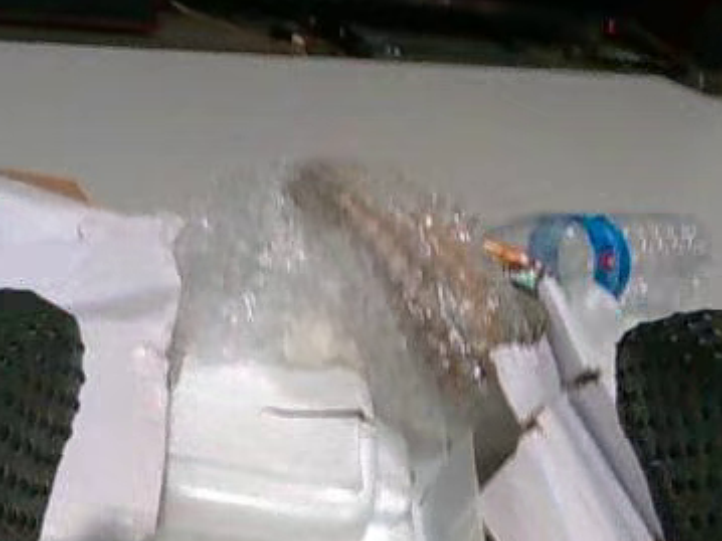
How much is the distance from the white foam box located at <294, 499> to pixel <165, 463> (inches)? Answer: 1.4 inches
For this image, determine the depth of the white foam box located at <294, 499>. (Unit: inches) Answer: 8.4 inches
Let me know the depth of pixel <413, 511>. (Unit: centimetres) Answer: 22.6 centimetres
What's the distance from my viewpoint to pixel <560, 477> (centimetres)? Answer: 23.7 centimetres
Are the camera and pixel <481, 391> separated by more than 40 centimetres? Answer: no
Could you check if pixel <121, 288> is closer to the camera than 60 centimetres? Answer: yes
